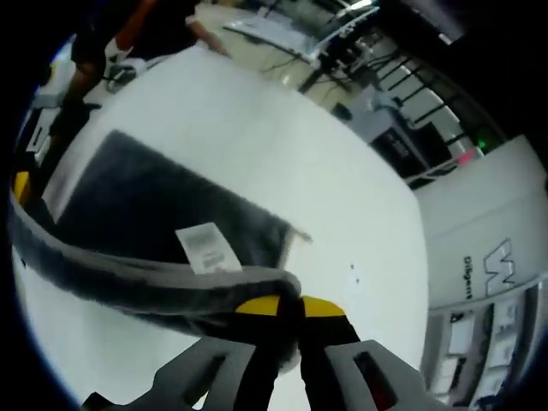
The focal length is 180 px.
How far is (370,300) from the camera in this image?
1.099 feet

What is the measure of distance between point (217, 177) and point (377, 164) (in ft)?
1.833

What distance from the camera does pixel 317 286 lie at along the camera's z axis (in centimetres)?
27.6

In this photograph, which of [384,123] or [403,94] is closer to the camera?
[384,123]

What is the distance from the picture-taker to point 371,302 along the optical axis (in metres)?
0.335

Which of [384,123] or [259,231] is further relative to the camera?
[384,123]

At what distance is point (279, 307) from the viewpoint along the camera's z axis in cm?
8.9

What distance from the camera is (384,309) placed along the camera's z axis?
35.6cm

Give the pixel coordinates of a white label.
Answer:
(205,249)

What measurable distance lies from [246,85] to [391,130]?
6.121 ft

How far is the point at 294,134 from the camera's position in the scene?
14.86 inches

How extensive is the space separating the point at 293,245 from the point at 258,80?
43.2 cm

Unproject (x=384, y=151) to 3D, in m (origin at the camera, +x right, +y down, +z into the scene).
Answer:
(1.202, -0.754, 1.863)

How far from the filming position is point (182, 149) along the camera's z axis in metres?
0.231

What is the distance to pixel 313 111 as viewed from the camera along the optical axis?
0.469m

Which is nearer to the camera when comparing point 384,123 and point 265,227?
point 265,227

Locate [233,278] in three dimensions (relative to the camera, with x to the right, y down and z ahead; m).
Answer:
(-0.032, 0.040, 0.103)

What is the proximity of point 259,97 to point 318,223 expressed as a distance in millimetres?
321
